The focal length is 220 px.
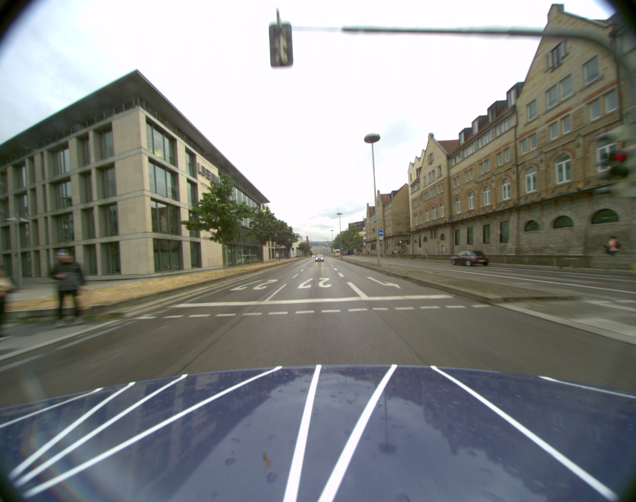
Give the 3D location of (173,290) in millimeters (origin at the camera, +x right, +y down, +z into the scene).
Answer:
(-5976, 1519, 9167)

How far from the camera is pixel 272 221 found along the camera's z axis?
3622 cm

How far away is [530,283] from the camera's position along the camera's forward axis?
10.0 meters

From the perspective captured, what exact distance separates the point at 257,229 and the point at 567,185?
34.9 meters

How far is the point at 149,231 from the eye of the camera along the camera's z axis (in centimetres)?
1947

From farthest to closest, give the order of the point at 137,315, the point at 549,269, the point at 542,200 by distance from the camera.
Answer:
the point at 542,200, the point at 549,269, the point at 137,315

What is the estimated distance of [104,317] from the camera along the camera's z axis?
583 cm

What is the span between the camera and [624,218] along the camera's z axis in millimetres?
15038

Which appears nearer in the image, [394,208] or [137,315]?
[137,315]

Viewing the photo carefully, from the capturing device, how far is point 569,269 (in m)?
14.5

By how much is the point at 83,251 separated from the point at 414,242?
52.4m

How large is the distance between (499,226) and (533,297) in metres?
24.4

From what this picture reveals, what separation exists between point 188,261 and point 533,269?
31.7m

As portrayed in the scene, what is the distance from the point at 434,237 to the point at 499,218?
13.7 metres

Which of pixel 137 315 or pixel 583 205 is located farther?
pixel 583 205

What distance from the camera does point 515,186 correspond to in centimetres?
2343

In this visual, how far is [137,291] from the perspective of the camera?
31.1ft

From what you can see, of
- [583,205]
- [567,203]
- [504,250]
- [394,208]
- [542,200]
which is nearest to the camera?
[583,205]

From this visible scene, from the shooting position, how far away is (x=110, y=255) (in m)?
21.7

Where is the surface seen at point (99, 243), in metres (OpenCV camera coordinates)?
(-21.35, -0.98, 21.67)

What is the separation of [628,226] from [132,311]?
90.6 feet

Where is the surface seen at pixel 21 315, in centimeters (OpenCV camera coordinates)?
(-809, 168, 608)

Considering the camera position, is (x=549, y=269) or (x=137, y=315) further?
(x=549, y=269)
